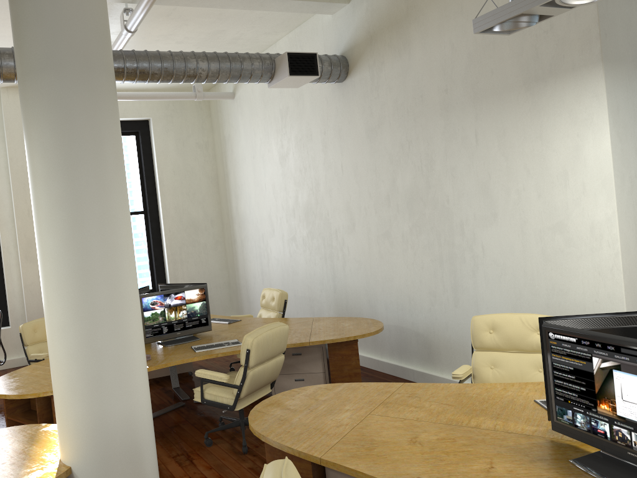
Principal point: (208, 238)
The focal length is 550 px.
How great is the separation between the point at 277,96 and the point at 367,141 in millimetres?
2120

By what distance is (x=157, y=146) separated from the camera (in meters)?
9.88

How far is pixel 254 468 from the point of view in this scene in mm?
4278

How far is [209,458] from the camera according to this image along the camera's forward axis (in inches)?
180

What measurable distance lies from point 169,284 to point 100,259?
371 cm

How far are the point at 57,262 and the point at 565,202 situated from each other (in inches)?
151

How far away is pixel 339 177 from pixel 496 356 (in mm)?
3271

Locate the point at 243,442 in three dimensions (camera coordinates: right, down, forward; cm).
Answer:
(29, 167, 455)

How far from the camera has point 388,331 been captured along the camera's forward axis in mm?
6340

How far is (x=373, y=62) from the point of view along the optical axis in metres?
6.09

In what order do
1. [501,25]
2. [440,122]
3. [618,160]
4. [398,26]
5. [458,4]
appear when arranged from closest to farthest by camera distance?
[501,25] < [618,160] < [458,4] < [440,122] < [398,26]

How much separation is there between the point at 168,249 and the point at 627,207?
702 centimetres

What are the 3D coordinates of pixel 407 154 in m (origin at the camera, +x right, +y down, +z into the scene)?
(2.08, -0.89, 5.77)

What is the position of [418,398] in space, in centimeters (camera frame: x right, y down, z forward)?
(126, 96, 332)

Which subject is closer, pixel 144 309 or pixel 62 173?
pixel 62 173

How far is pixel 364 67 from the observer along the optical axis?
245 inches

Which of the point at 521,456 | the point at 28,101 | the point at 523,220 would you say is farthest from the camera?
the point at 523,220

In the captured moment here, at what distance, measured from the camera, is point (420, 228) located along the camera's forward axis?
5.71 m

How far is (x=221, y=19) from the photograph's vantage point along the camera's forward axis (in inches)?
269

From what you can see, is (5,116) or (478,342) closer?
(478,342)

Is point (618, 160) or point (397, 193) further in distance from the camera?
point (397, 193)

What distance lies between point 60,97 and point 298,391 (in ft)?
7.82

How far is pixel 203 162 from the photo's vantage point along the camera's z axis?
10.2 m
